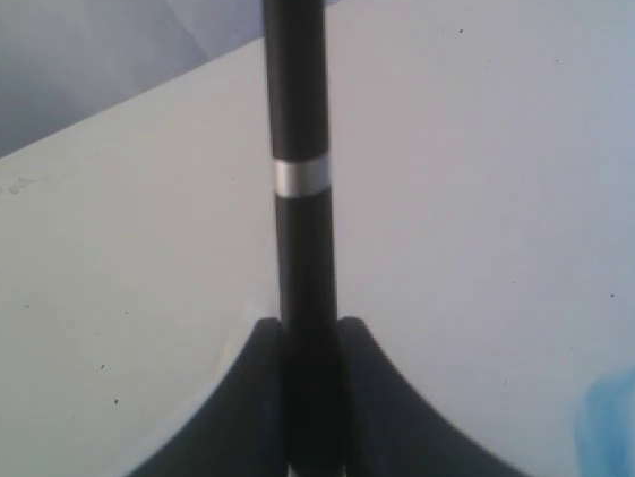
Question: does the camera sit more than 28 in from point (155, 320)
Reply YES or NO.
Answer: NO

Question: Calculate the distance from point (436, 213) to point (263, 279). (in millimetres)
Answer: 99 mm

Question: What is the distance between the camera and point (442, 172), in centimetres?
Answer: 30.0 cm

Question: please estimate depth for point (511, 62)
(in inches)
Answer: 12.4 in

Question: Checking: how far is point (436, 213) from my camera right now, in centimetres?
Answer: 29.1 cm

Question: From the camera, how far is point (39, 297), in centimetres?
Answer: 35.2 cm

